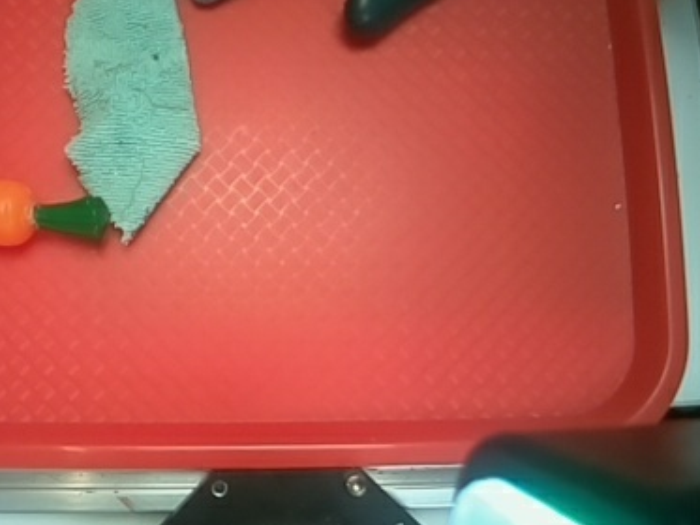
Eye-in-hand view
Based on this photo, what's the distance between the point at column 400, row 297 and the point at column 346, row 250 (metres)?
~0.032 metres
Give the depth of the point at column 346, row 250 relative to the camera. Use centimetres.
~28.4 centimetres
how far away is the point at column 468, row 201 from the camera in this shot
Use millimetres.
~298 millimetres
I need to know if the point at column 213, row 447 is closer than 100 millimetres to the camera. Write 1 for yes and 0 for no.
0
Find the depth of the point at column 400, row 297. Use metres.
~0.286 metres
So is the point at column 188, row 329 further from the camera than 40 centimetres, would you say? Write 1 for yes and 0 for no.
0
